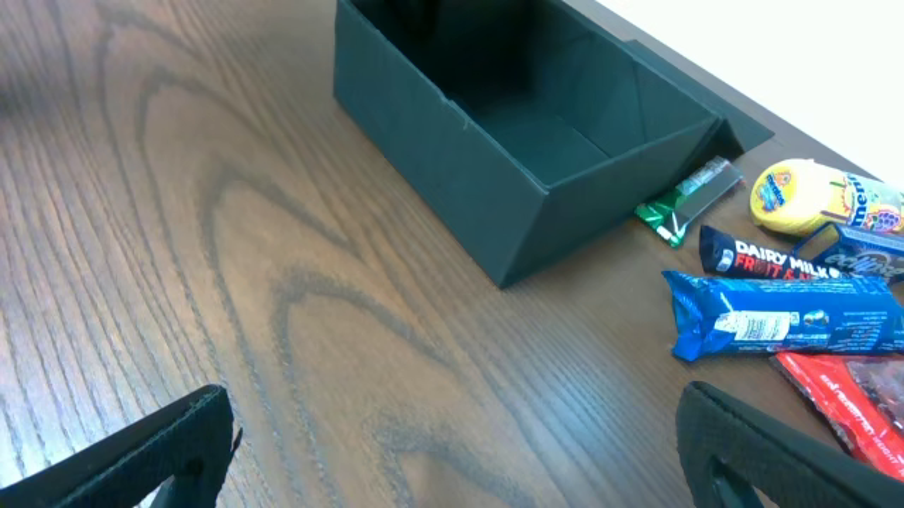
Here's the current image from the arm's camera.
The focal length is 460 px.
I need to know whether the red packet is less than 20 cm from the hand's fingertips. Return a boolean.
false

I need to know whether the blue Eclipse pack @ <821, 315> is less than 10 cm from the hand's fingertips. Return a boolean.
false

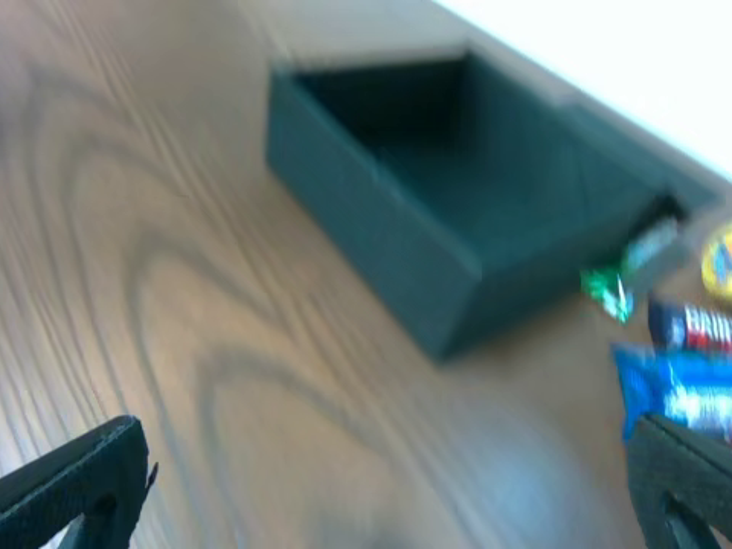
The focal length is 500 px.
I need to know whether the blue Eclipse pack @ <722, 394> is less than 54 cm from the hand's fingertips. Return a boolean.
true

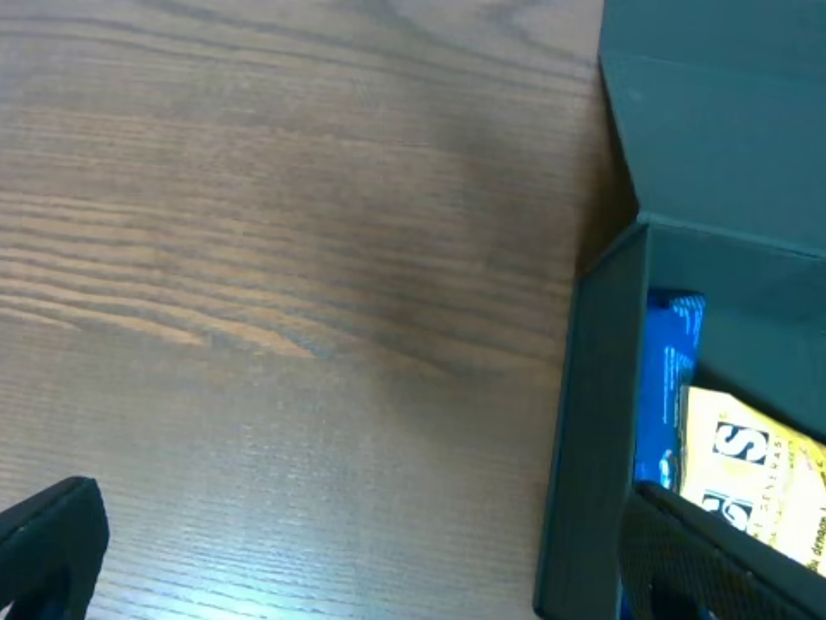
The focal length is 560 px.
I need to know whether the lid is less than 60 cm from the hand's fingertips. Return a boolean.
true

